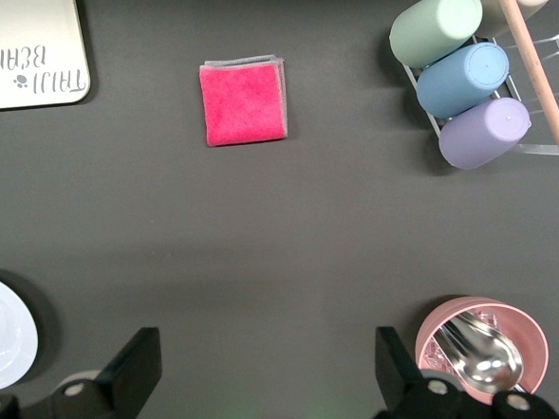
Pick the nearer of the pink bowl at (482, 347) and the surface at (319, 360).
The pink bowl at (482, 347)
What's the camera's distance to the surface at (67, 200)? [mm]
593 millimeters
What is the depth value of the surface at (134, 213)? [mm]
596 millimeters
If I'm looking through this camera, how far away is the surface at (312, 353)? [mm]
641 millimeters
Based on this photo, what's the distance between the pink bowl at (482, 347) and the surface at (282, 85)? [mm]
505 millimeters
